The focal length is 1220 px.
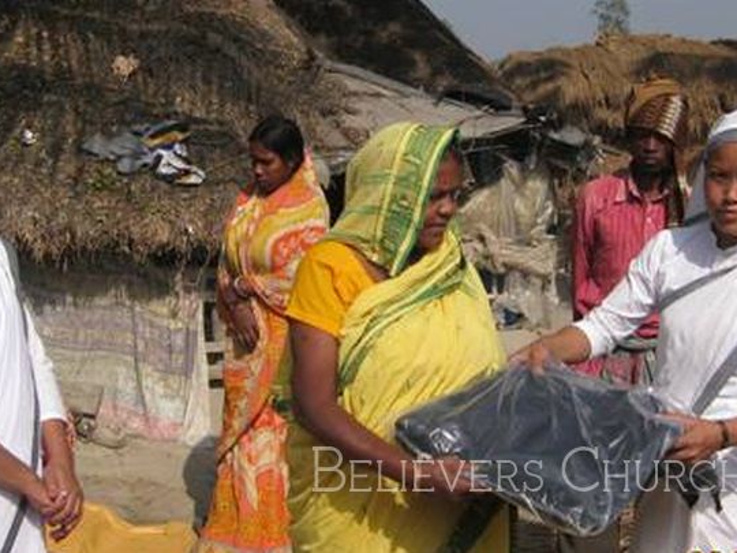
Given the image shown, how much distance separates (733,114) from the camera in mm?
2737

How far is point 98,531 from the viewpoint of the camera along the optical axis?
18.1ft

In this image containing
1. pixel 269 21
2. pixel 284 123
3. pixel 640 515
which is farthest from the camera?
pixel 269 21

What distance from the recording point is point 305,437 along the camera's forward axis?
9.28 feet

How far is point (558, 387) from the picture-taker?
103 inches

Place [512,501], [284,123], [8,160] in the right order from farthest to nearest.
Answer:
[8,160], [284,123], [512,501]

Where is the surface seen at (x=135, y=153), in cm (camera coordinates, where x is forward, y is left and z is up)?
(767, 146, 77)

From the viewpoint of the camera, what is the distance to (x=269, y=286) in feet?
16.7

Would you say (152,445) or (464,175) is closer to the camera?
(464,175)

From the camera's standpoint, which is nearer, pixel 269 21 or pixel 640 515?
pixel 640 515

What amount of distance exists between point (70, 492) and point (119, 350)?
16.4 ft

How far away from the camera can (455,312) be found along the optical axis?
275cm

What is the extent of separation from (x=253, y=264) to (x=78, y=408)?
3.15m

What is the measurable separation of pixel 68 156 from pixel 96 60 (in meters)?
1.55

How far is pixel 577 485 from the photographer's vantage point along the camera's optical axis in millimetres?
2403

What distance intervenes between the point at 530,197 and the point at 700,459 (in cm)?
834

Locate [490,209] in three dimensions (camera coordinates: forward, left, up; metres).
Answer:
(10.49, -1.05, 0.58)

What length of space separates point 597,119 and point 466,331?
15648 millimetres

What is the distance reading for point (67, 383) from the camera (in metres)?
7.79

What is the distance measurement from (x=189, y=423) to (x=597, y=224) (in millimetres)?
3984

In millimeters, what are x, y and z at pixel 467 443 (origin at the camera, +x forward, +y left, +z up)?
(2498, -203, -341)

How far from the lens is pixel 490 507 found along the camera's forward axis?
2.76 m

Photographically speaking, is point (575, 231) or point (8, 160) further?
point (8, 160)
